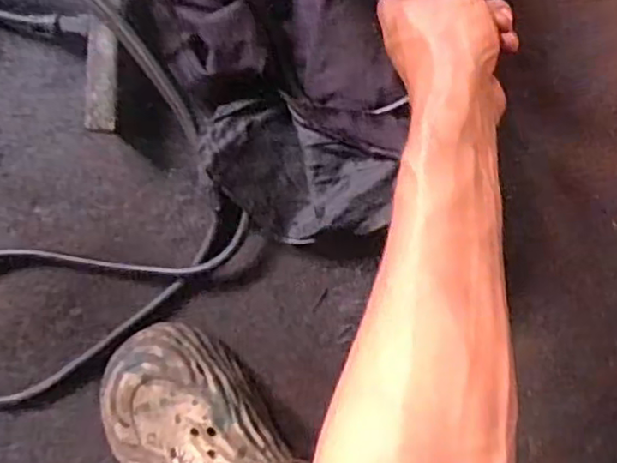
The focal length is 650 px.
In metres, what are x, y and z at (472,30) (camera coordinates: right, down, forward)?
(0.089, -0.109, 0.330)

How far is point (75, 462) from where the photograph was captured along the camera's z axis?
626 mm

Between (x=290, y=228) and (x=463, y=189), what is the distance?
0.232 m

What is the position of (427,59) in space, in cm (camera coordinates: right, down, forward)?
(6.4, -9.2, 33.2)

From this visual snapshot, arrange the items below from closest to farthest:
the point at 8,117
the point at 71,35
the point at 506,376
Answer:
1. the point at 506,376
2. the point at 71,35
3. the point at 8,117

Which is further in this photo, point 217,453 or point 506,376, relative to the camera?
point 217,453

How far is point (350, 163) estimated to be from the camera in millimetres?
482

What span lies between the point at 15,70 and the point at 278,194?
9.30 inches

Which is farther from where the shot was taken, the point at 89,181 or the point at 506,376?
the point at 89,181

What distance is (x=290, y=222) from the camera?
52.8 cm

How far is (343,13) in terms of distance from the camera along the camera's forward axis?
1.528 feet

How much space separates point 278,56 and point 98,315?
266 millimetres

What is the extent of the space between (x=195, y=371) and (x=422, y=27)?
0.322m

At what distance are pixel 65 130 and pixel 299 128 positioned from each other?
19.8 cm

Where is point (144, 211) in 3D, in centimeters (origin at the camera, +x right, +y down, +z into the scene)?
(-13.1, -2.0, 56.2)

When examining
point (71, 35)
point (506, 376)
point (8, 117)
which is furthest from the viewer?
point (8, 117)

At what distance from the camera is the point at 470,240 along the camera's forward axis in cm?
31.0

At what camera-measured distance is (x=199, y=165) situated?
0.508 m

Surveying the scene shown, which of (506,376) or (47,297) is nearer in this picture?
(506,376)

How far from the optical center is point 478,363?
0.290 meters

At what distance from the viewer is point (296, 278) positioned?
1.768 feet

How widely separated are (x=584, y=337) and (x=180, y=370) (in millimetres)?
320

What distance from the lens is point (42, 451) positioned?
0.628m
